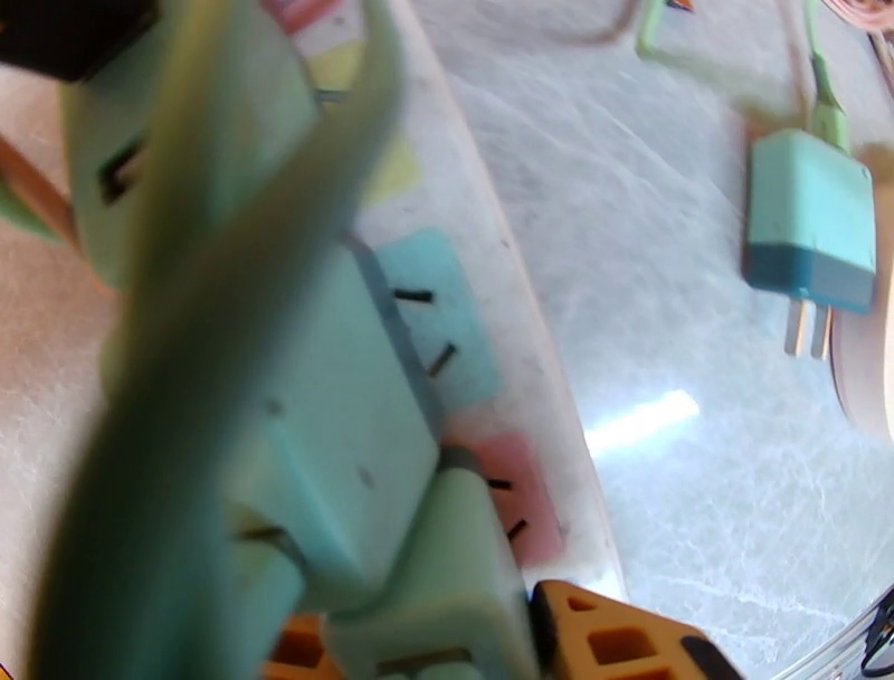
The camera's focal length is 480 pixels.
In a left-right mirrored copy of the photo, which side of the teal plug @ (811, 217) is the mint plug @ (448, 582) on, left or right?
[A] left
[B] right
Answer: B
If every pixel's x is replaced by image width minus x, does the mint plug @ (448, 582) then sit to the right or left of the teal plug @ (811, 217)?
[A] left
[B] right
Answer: B
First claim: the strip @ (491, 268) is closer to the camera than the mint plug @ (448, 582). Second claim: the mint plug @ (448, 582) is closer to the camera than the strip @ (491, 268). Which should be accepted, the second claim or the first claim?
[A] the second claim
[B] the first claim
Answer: A
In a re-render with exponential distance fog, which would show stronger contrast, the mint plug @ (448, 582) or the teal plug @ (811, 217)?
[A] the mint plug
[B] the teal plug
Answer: A
